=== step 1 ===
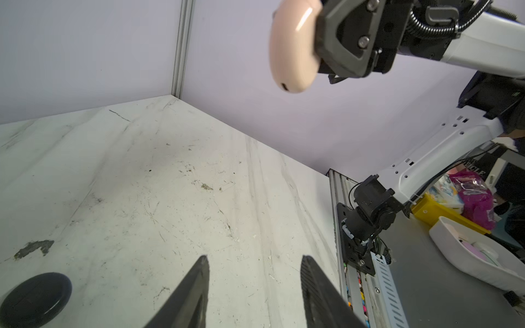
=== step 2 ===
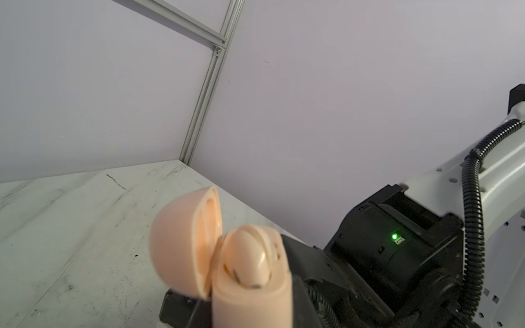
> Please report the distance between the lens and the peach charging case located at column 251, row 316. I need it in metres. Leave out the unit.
0.069
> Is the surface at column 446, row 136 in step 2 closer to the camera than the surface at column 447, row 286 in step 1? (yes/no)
No.
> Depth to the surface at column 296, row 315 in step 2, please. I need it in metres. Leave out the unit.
0.080
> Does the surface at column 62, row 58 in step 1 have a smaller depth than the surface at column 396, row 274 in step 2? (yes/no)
No.
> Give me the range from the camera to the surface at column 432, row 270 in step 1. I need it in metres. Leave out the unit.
0.492
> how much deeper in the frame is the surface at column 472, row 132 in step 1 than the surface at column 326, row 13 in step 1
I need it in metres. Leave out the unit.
0.220
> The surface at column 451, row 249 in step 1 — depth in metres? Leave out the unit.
0.537
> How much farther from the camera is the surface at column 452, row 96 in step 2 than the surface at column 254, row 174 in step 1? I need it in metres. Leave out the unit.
0.109
